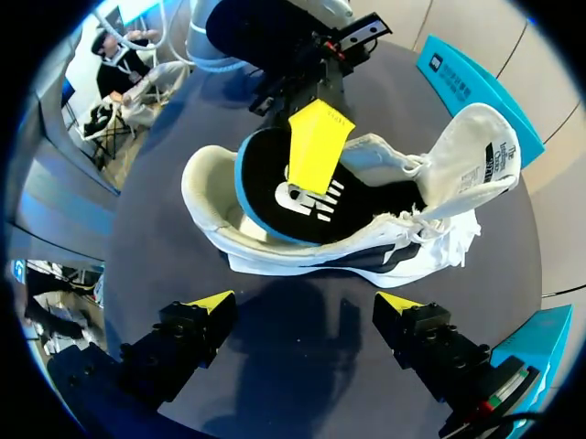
Please tell me the depth of the point at (211, 228) as seen from the camera.
=> 0.102 metres
Please tell me the depth of the point at (354, 262) as seen from the camera.
=> 0.130 metres
Please tell me the depth of the point at (357, 124) as seen from the camera.
=> 0.256 metres
